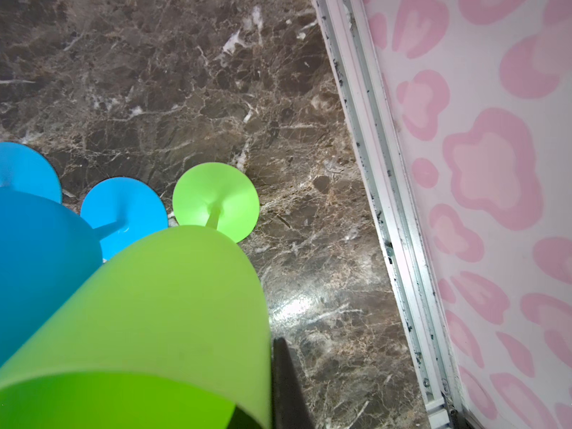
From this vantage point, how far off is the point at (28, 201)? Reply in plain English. It's about 93 mm away.
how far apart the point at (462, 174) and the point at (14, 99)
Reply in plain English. approx 388 mm
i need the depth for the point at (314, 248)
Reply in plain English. 240 mm from the camera.
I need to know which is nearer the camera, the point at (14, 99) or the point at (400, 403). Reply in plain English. the point at (14, 99)
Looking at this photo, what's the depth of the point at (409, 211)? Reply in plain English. Roughly 303 mm from the viewpoint.
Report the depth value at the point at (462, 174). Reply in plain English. I'd say 231 mm.
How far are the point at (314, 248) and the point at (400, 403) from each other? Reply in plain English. Somewhere around 207 mm.
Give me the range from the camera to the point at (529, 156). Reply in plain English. About 176 mm.
